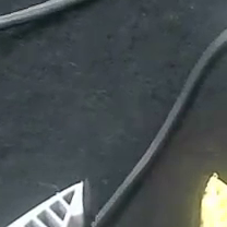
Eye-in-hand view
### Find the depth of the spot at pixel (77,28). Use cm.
about 19.2 centimeters

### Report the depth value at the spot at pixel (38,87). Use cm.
about 18.1 centimeters

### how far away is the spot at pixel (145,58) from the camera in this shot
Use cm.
about 18.7 centimeters

